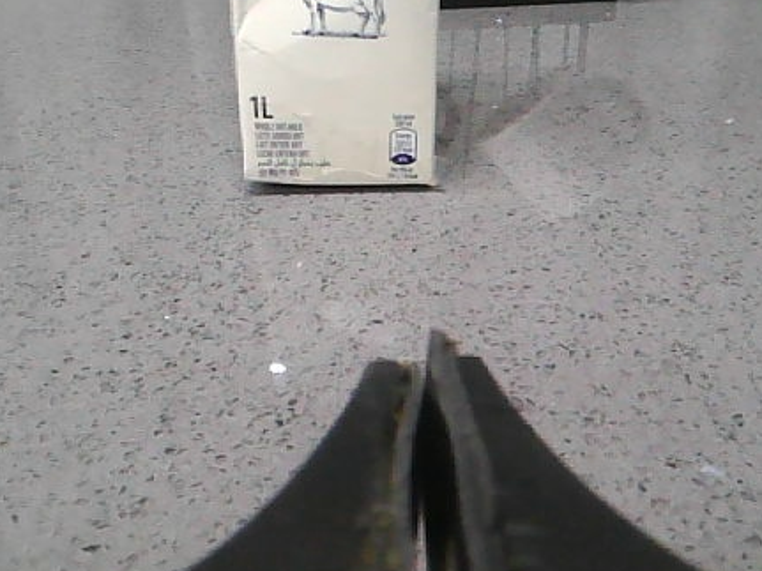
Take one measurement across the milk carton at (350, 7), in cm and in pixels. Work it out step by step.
Real size ≈ 7.1 cm
Endpoints: (232, 7), (437, 7)
Apparent size = 437 - 232 = 205 px
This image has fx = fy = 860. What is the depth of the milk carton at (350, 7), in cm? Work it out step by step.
Distance = focal length · real size / apparent size = 860 · 7.1 / 205 = 29.8 cm
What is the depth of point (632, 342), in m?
0.245
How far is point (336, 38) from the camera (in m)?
0.305
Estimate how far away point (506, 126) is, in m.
0.395
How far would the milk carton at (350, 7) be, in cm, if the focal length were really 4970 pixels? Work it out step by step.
Distance = focal length · real size / apparent size = 4970 · 7.1 / 205 = 172.1 cm
